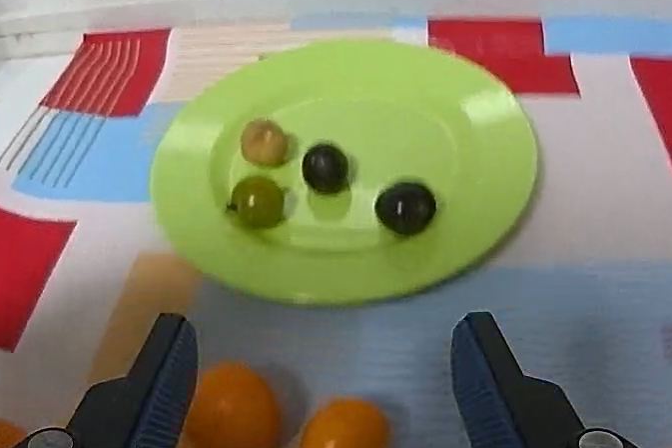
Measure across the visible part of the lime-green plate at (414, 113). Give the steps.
Actual span ≈ 21.7 cm
Edges: (150, 171), (539, 171)
Apparent span = 539 - 150 = 389 px
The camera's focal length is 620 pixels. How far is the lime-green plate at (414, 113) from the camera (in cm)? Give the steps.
Depth = focal length * actual span / apparent span = 620 * 21.7 / 389 = 34.6 cm
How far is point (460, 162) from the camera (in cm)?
33.9
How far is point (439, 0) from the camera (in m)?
0.44
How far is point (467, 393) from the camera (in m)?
0.10
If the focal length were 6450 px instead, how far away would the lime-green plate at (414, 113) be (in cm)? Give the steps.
Depth = focal length * actual span / apparent span = 6450 * 21.7 / 389 = 359.8 cm
